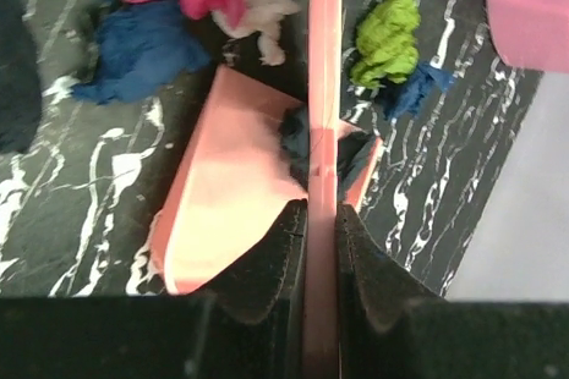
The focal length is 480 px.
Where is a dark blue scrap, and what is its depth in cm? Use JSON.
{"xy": [147, 47], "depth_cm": 18.7}
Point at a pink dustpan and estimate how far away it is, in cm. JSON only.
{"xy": [234, 185], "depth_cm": 27.2}
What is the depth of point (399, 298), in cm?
7.7
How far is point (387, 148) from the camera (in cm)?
36.5
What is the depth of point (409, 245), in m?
0.45
